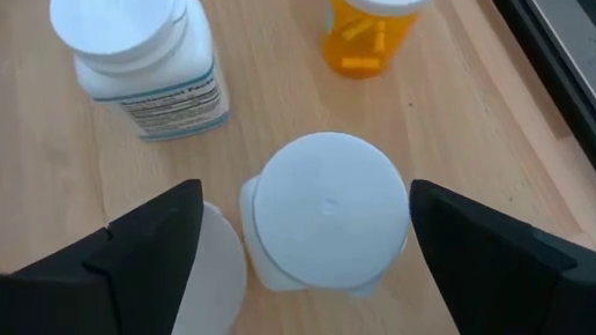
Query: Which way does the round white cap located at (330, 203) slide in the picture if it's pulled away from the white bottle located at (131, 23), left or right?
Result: Right.
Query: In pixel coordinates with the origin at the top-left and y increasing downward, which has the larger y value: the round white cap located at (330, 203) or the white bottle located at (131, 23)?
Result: The round white cap.
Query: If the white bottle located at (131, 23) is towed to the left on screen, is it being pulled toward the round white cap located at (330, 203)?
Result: No.
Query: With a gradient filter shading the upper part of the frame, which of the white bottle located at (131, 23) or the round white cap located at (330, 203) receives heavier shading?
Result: The white bottle.
